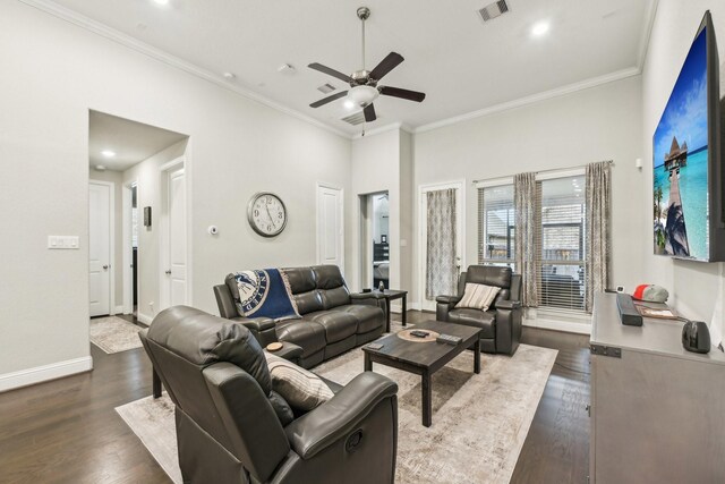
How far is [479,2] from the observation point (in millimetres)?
2975

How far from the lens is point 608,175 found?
4.22 meters

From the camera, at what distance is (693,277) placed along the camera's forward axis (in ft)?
5.82

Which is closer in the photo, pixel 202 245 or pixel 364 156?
pixel 202 245

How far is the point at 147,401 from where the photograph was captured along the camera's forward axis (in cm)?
257

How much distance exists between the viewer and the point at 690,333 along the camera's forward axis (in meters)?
1.22

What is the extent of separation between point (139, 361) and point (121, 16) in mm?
3590

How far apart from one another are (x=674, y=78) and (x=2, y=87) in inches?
211

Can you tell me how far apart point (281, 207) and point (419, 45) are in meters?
2.98

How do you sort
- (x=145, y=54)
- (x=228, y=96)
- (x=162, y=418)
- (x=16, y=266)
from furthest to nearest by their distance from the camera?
(x=228, y=96), (x=145, y=54), (x=16, y=266), (x=162, y=418)

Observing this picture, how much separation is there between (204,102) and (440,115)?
12.3 feet

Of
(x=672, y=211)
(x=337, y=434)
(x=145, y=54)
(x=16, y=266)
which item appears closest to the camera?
(x=337, y=434)

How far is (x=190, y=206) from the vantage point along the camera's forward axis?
3971 millimetres

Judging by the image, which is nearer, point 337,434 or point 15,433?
point 337,434

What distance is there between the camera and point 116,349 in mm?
3846

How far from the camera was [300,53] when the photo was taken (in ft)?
12.4

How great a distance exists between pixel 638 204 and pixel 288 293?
4.63m

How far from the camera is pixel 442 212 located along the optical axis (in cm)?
573

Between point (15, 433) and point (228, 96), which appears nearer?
point (15, 433)

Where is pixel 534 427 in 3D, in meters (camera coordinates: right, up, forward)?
(1.21, -1.31, 2.19)

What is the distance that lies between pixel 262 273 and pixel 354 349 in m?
1.42

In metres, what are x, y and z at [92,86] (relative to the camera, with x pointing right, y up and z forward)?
(-2.77, 1.59, 3.20)

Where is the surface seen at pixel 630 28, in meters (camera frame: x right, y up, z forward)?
(2.87, 2.28, 3.34)
